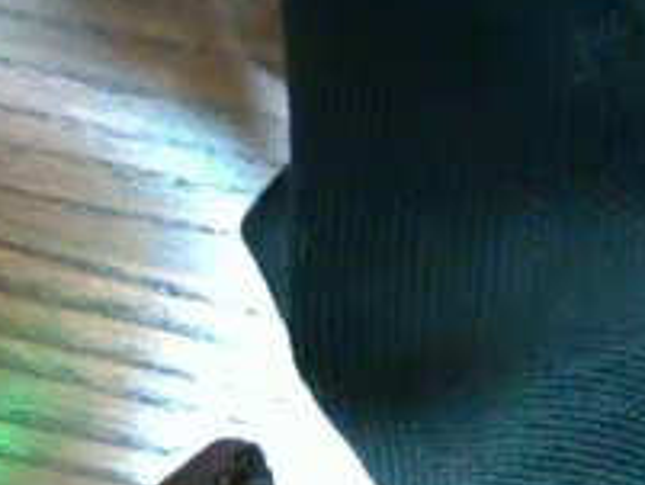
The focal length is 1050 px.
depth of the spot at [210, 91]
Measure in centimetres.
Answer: About 10.7 centimetres.
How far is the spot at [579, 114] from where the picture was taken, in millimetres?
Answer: About 82 millimetres from the camera.
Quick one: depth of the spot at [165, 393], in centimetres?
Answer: I'd estimate 13.4 centimetres.
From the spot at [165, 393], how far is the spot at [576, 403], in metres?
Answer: Estimated: 0.058 metres.
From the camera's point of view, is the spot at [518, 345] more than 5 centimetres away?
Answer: Yes
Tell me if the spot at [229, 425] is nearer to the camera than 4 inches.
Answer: No
